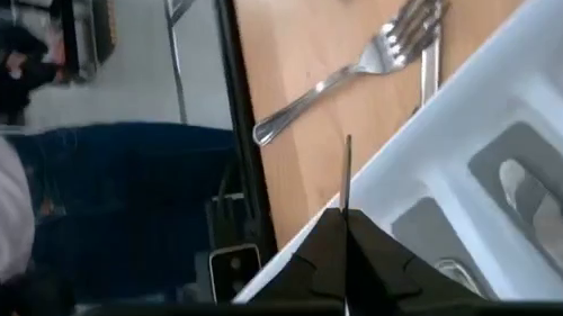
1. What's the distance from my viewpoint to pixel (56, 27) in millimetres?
3036
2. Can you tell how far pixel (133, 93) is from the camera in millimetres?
2768
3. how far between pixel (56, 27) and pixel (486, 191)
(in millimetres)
3585
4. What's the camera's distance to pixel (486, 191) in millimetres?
171
